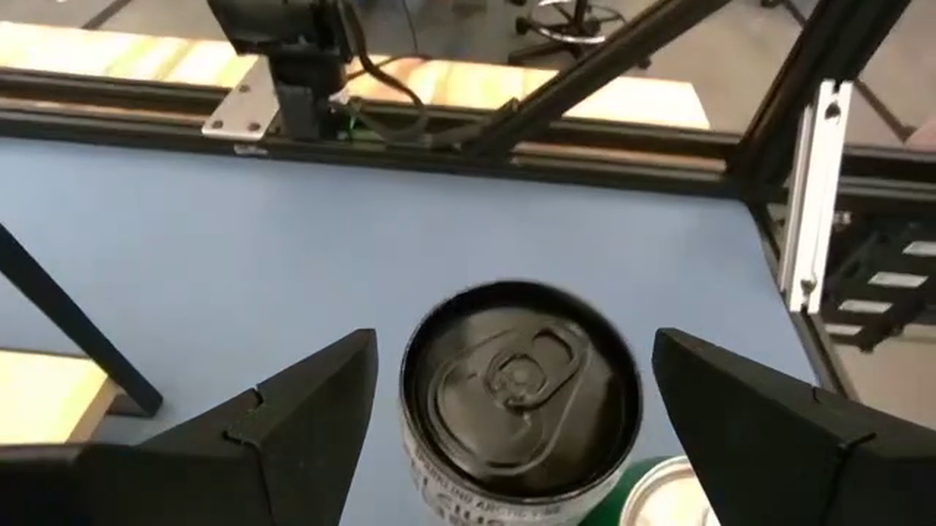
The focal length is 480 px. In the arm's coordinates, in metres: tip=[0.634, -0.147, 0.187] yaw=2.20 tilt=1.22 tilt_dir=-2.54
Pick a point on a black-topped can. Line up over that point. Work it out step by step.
Black-topped can: at (519, 383)
Spot straight below the gripper: (514, 357)
Gap right in the image ≈ 0.001 m
Gap up in the image ≈ -0.006 m
Image right, in the arm's axes = (cos(yaw), sin(yaw)) = (cos(2.20), sin(2.20)) = (-0.589, 0.808)
Image up, in the arm's axes = (-sin(yaw), cos(yaw)) = (-0.808, -0.589)
Move = gap right * image right + gap up * image up = 0.001 * (-0.589, 0.808) + (-0.006) * (-0.808, -0.589) = (0.004, 0.004) m
Goal = tip + move = (0.634, -0.147) + (0.004, 0.004) = (0.638, -0.143) m
Length of the move = sqrt(0.004^2 + 0.004^2) = 0.006 m
Already lined up (within 0.02 m)? 0.006 < 0.02, so yes
